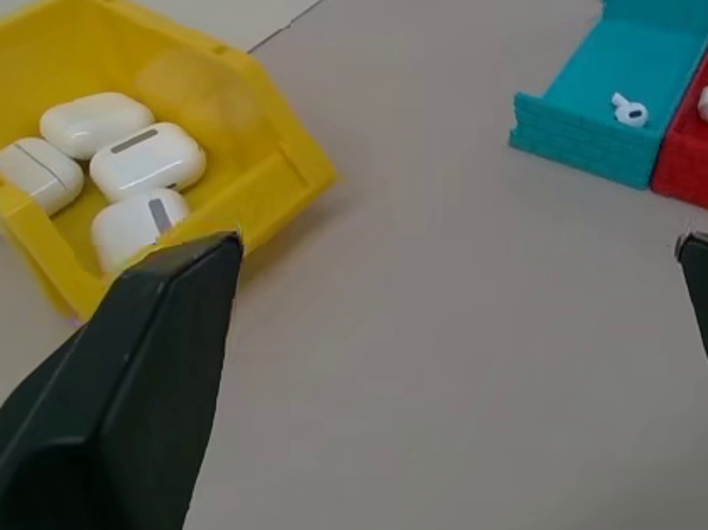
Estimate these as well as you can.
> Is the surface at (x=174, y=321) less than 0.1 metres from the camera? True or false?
True
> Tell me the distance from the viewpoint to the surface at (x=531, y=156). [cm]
32.3
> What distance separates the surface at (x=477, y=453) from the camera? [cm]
22.9
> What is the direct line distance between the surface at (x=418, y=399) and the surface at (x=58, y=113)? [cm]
22.8
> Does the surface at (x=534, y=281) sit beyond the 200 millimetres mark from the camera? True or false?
True
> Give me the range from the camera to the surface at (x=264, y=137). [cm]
28.5
